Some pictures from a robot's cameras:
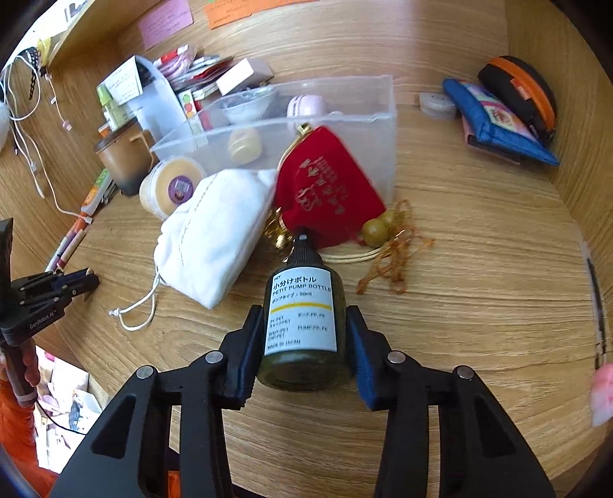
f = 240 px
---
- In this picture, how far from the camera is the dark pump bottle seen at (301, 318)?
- ~87 mm
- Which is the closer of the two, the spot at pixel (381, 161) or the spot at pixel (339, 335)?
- The spot at pixel (339, 335)
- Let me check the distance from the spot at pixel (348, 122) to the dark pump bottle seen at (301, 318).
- ~128 mm
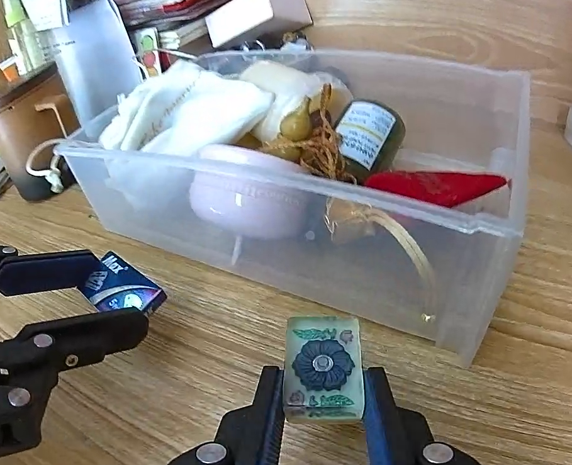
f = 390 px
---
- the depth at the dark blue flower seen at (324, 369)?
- ~117 mm
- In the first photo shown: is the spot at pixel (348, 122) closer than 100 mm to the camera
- Nope
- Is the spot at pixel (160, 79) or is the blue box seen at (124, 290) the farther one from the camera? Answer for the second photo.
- The spot at pixel (160, 79)
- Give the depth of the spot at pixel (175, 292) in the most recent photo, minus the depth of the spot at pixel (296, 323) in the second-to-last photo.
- 122 mm
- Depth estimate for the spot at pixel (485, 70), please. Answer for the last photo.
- ~205 mm
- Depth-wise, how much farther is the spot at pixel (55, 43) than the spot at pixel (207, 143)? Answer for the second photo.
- ~132 mm
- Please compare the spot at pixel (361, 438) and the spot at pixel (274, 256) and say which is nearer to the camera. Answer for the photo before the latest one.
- The spot at pixel (361, 438)
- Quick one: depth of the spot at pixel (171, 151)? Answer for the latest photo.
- ~228 mm
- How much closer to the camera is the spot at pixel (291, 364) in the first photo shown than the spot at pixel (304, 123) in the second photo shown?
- 128 mm
